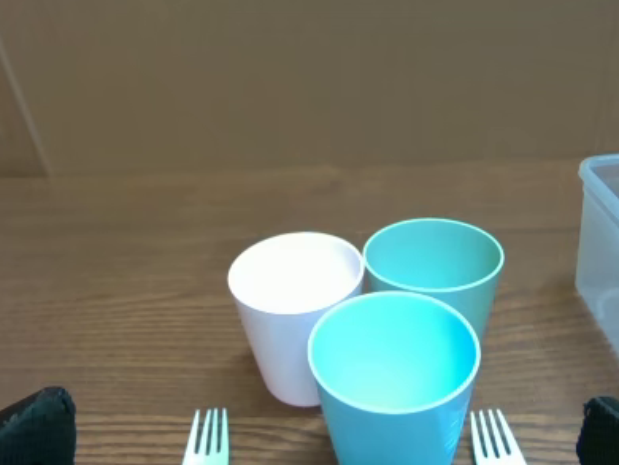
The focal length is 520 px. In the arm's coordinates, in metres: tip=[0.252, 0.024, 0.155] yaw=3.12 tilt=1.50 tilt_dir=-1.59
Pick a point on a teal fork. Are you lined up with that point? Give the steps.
Teal fork: pixel (205, 462)
Where the gripper would land, going straight down: below the image
Offset right in the image ≈ -0.077 m
Offset up in the image ≈ 0.109 m
Image right, in the arm's axes = (cos(yaw), sin(yaw)) = (cos(3.12), sin(3.12)) = (-1.000, 0.022)
Image up, in the arm's axes = (-sin(yaw), cos(yaw)) = (-0.022, -1.000)
Move = offset right × image right + offset up × image up = -0.077 × (-1.000, 0.022) + 0.109 × (-0.022, -1.000) = (0.075, -0.111) m
Target = tip + move = (0.252, 0.024) + (0.075, -0.111) = (0.327, -0.087) m
Length of the move = √(0.075² + (-0.111)²) = 0.134 m
Lined up (within 0.02 m)? 0.134 ≥ 0.02, so no
